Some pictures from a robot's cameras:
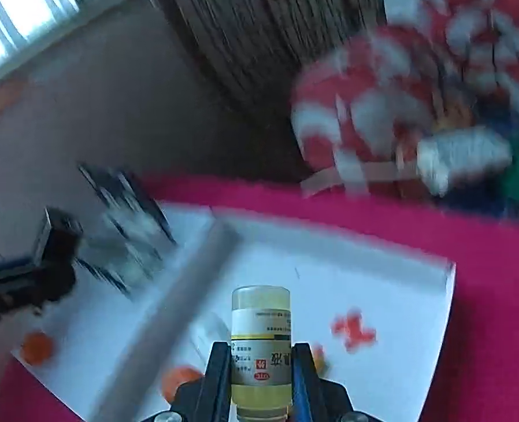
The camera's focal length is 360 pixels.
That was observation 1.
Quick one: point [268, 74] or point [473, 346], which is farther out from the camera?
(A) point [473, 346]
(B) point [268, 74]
(B)
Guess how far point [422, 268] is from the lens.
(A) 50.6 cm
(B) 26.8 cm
(B)
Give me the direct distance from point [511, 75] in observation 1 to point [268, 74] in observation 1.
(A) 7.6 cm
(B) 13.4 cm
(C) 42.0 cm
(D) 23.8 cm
(C)
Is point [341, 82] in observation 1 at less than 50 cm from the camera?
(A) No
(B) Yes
(B)
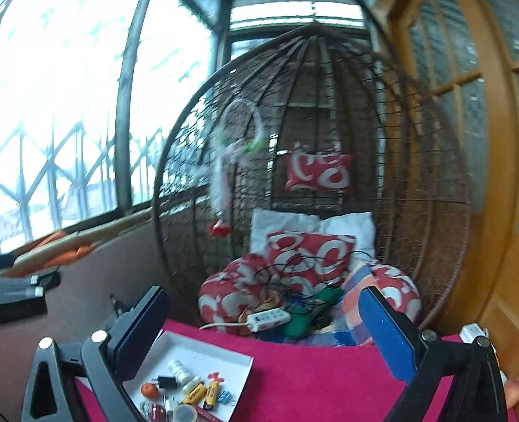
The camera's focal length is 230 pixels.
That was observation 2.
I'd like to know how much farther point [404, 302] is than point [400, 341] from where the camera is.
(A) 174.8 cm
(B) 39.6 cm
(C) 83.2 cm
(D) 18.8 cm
(B)
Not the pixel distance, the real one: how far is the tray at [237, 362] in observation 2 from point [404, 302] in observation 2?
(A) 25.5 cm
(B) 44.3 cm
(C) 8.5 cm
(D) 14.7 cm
(B)
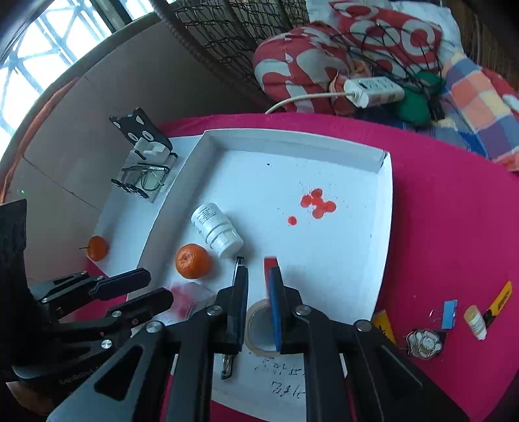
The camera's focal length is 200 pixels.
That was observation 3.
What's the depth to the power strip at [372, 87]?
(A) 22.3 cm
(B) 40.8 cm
(A)
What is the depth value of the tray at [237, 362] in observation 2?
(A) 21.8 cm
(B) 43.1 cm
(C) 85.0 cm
(B)
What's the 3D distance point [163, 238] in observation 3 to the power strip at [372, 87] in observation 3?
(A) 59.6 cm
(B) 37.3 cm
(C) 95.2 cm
(B)
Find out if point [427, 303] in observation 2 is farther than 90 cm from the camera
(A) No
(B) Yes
(A)
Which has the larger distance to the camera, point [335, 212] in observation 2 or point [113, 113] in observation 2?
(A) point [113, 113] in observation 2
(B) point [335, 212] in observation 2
(B)
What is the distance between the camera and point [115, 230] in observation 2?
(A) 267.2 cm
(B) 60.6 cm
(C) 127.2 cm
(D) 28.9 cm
(B)
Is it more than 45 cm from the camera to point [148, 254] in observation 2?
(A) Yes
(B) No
(A)
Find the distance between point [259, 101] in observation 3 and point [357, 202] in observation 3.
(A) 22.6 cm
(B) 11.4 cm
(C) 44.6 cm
(A)
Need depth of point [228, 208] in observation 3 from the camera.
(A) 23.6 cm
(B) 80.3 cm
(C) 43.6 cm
(A)
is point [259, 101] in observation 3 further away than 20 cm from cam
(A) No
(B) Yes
(B)
